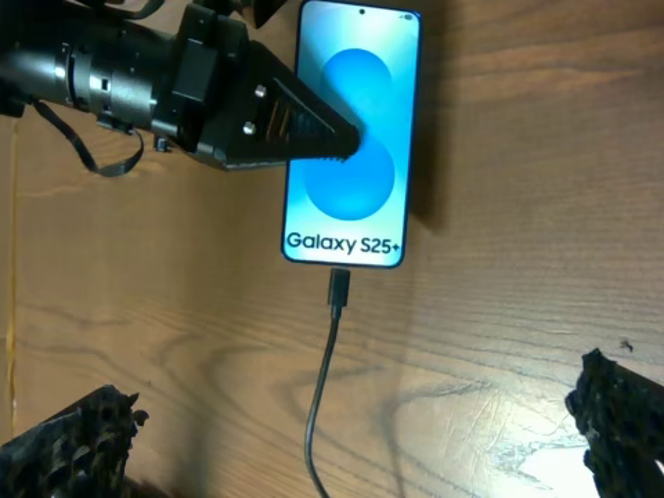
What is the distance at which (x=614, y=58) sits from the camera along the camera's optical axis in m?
0.241

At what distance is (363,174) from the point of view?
0.867ft

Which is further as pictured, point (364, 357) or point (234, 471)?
point (234, 471)

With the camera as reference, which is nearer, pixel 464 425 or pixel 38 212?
pixel 464 425

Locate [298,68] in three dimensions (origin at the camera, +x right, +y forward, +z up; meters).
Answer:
(-0.020, 0.264, 0.107)

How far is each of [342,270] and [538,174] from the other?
132mm

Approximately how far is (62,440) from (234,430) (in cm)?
39.0

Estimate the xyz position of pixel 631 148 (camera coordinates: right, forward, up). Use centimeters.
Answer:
(16.0, 23.6, 5.4)

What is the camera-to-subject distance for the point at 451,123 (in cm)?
29.9

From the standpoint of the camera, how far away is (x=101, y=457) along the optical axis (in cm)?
8.9

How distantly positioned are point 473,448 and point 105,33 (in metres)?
0.323

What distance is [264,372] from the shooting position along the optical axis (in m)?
0.410

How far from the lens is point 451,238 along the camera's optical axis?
29.9 centimetres

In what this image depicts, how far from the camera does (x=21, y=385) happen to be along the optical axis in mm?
816

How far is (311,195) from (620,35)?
0.623 ft

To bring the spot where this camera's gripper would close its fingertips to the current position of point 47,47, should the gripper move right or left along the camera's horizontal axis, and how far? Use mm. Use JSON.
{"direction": "left", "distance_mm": 144}

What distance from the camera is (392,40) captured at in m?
0.263

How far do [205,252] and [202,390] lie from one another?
14.5cm

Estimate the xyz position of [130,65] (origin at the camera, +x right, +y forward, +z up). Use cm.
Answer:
(-10.3, 22.9, 9.4)

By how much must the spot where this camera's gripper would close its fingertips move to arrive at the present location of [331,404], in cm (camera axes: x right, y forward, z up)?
(-0.1, 26.7, -9.1)

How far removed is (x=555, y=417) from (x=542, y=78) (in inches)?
7.84

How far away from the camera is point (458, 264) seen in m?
0.296

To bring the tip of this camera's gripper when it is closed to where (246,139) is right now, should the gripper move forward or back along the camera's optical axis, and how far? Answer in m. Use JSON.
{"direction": "forward", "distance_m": 0.144}

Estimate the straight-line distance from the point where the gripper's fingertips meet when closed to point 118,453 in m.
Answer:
0.047

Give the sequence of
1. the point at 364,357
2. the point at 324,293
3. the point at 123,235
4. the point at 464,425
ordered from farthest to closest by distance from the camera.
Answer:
the point at 123,235 → the point at 324,293 → the point at 364,357 → the point at 464,425

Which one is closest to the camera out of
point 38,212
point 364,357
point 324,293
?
point 364,357
